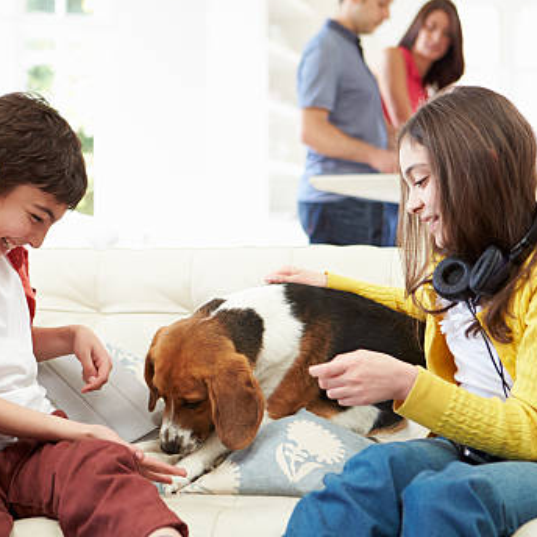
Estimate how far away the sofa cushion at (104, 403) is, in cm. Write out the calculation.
Edges: (38, 364), (156, 430)
Physical span ~ 24.8 cm
Apparent span = sqrt((156 - 38)**2 + (430 - 364)**2) = 135 px
Focal length ~ 930 px
Distance from the camera = focal length * physical span / apparent span = 930 * 24.8 / 135 = 170.8 cm
